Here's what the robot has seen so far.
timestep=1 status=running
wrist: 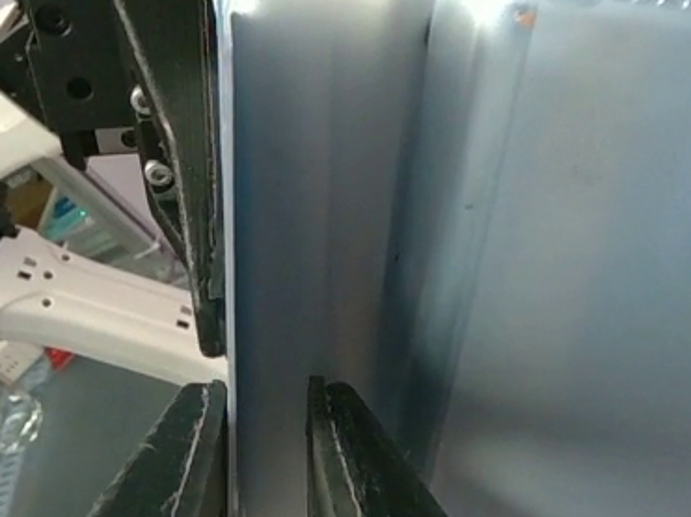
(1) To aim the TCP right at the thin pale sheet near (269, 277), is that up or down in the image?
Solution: up
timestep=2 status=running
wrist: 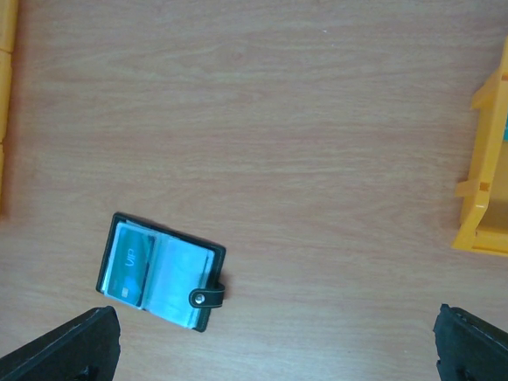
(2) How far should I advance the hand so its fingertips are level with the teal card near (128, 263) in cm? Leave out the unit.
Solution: 27
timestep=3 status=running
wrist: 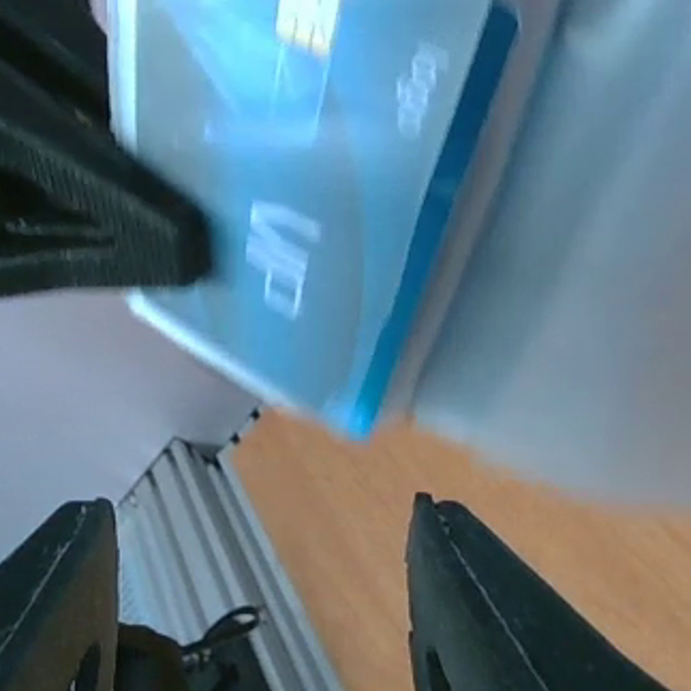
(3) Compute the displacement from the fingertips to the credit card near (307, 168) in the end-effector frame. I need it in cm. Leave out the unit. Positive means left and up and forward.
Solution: [-1, 3, 4]
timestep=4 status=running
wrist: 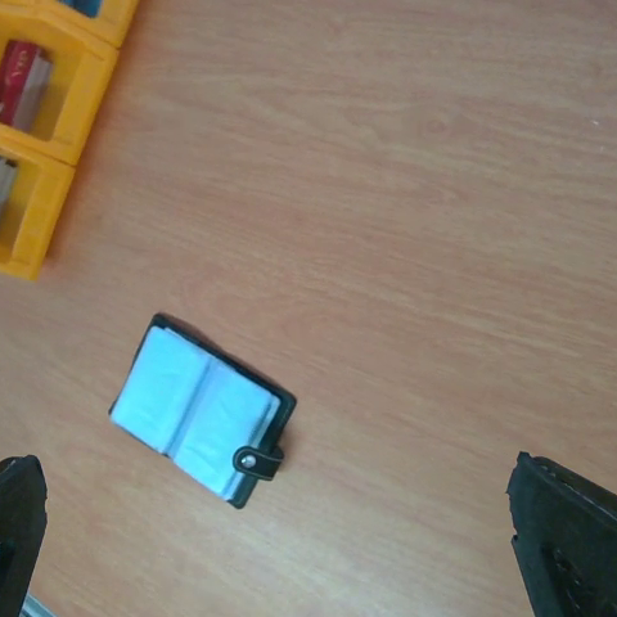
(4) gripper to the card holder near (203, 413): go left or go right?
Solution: left
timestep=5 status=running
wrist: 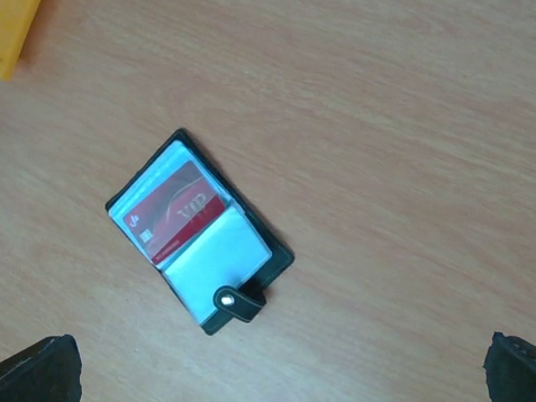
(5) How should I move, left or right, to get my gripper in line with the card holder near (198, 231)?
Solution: left
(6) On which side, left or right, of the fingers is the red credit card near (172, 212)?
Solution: left
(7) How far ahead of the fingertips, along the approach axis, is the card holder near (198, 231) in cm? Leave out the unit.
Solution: 26
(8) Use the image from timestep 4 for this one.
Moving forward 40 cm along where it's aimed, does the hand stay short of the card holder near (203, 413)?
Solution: no
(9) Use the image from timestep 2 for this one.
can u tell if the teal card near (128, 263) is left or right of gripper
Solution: left
